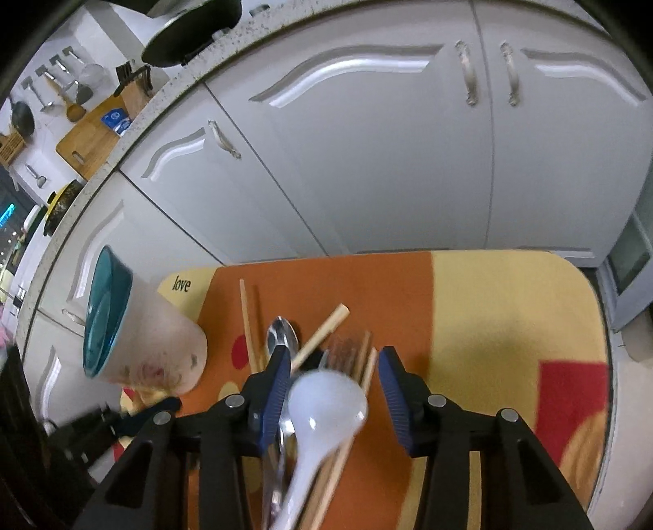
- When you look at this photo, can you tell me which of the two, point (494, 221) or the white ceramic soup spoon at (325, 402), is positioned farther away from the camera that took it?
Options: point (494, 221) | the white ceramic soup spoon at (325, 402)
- point (494, 221)
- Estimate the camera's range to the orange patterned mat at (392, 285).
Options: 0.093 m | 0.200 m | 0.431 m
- 0.200 m
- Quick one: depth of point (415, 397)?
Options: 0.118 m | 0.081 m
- 0.081 m
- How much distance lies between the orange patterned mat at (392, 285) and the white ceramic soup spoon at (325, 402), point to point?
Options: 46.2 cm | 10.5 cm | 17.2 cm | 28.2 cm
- 10.5 cm
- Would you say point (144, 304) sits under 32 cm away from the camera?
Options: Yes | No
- Yes
